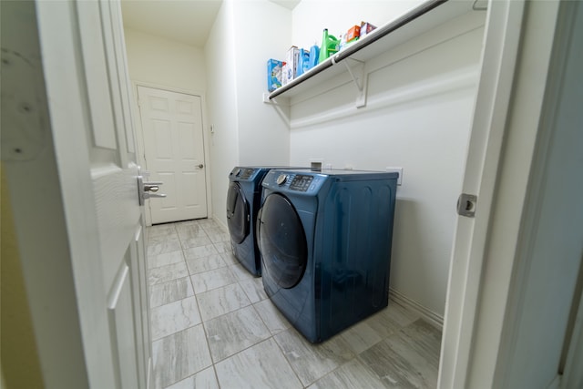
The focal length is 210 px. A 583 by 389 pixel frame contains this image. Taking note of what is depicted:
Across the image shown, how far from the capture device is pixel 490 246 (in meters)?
0.47

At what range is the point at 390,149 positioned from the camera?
59.5 inches

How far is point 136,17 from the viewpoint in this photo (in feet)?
8.47

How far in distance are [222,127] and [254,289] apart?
2001mm

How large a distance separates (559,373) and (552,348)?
24 cm

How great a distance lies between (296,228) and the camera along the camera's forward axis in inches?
44.9

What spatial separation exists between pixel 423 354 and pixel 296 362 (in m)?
0.68

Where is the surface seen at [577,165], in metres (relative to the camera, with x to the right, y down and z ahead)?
(0.74, -0.08, 0.55)

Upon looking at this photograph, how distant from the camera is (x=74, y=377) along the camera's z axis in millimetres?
229

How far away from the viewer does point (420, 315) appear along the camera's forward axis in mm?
1411

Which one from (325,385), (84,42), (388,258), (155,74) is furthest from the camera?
(155,74)

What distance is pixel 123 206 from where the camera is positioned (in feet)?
1.58

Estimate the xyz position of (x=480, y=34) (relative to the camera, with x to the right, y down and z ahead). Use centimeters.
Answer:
(93, -79, 104)

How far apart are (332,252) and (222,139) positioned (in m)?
2.22

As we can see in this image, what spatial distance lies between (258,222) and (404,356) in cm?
116

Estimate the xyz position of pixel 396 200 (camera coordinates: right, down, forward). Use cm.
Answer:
(75, 5, 153)

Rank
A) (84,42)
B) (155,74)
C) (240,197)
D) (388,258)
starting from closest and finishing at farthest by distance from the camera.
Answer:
(84,42)
(388,258)
(240,197)
(155,74)

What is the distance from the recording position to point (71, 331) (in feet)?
0.73

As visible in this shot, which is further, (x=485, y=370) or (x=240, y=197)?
(x=240, y=197)

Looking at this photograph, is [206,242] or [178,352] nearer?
[178,352]

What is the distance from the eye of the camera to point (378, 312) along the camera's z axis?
146 cm

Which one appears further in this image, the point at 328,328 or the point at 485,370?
the point at 328,328

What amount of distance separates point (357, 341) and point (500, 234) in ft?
3.55
